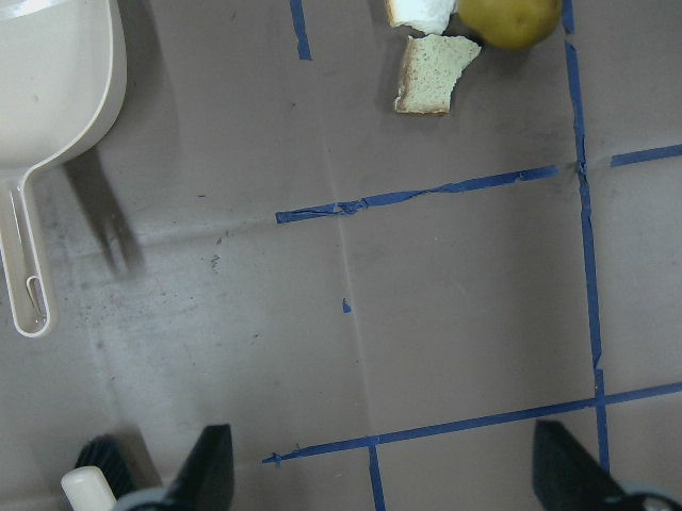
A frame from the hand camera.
What's the spacing between the jaw tips and the yellow lemon-like fruit at (x=507, y=23)?
[a] 8.1 inches
[b] 14.2 inches
[c] 2.6 inches
[d] 4.6 inches
[b]
